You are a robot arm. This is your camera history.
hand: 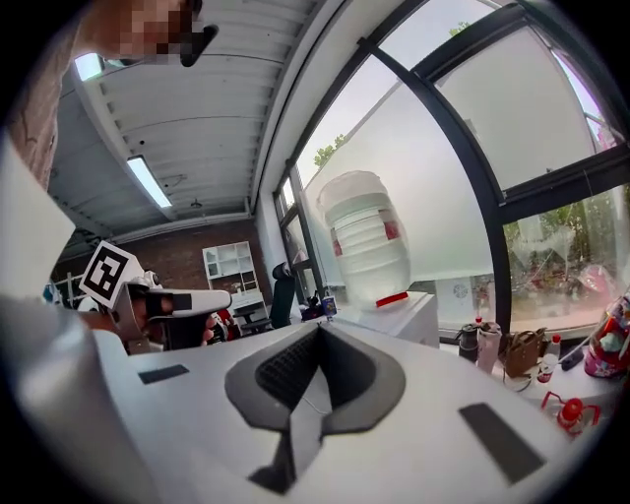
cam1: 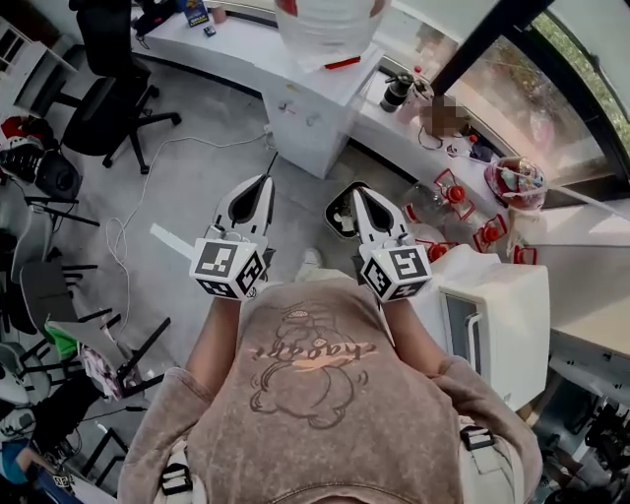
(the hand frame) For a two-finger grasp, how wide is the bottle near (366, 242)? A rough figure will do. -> 237 millimeters
